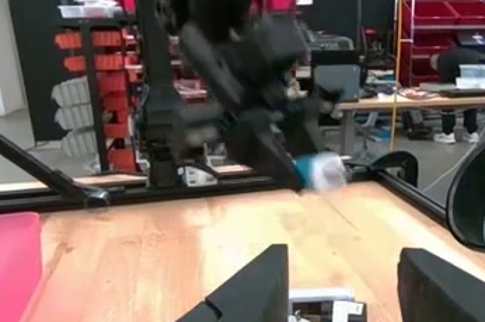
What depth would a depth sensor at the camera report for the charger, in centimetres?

38.0 centimeters.

